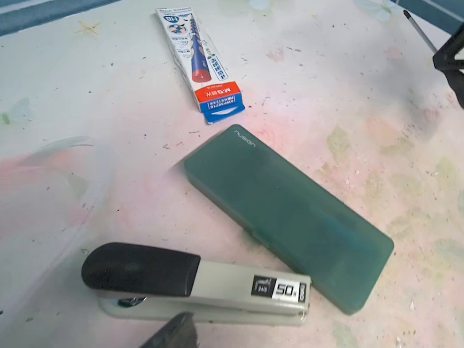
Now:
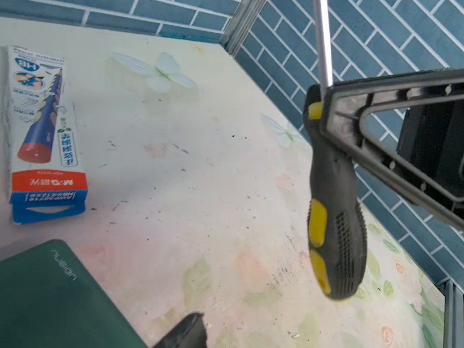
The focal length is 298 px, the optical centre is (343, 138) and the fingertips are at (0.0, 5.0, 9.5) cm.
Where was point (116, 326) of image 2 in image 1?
[291, 172]
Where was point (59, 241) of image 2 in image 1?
[237, 125]
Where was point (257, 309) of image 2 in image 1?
[393, 157]
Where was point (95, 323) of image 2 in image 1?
[278, 171]
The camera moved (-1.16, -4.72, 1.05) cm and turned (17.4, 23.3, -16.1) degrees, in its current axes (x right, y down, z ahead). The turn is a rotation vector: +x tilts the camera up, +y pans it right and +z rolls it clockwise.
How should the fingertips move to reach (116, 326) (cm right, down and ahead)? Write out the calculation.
Match in image 1: (291, 172)
Lens distortion: small, but non-square pixels can throw off triangulation
Estimated depth ≈ 21.0 cm
Right of the camera ≈ -16.1 cm
Down from the camera ≈ 12.4 cm
Offset = (right, down, depth) - fingertips = (-16.1, 12.4, 21.0) - (0.0, 5.0, 9.5) = (-16.1, 7.4, 11.5) cm
Between the fingers? no
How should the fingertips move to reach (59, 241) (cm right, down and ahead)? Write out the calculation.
Match in image 1: (237, 125)
Lens distortion: small, but non-square pixels can throw off triangulation
Estimated depth ≈ 22.0 cm
Right of the camera ≈ -21.1 cm
Down from the camera ≈ 7.1 cm
Offset = (right, down, depth) - fingertips = (-21.1, 7.1, 22.0) - (0.0, 5.0, 9.5) = (-21.1, 2.1, 12.5) cm
Between the fingers? no
